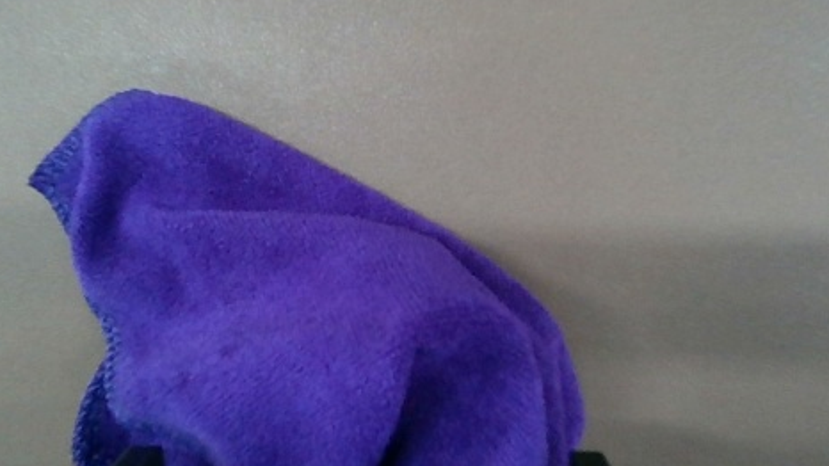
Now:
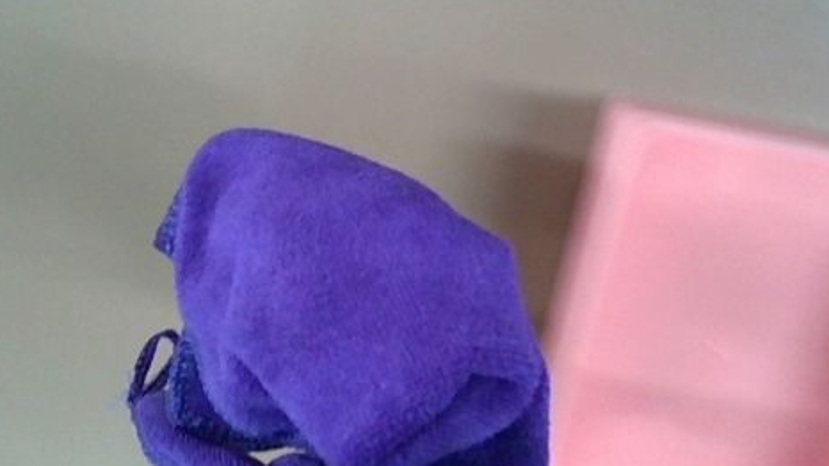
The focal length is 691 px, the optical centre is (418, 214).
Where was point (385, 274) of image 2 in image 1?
moved
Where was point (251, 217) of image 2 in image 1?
moved
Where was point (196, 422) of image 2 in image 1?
moved
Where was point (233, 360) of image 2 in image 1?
moved
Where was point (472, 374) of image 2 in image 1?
moved
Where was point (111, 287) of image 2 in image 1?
out of view
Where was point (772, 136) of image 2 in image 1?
out of view
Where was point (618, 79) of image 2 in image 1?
out of view
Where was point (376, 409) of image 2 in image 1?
moved
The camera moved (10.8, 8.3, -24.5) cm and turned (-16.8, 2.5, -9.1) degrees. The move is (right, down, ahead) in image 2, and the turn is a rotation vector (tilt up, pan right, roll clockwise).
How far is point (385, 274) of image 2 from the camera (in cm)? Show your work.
Same point in image 1: it moved, so can't triangulate
Depth by eye ≈ 13.8 cm
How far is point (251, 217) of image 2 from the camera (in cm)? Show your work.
Same point in image 1: it moved, so can't triangulate
Depth by eye ≈ 15.5 cm
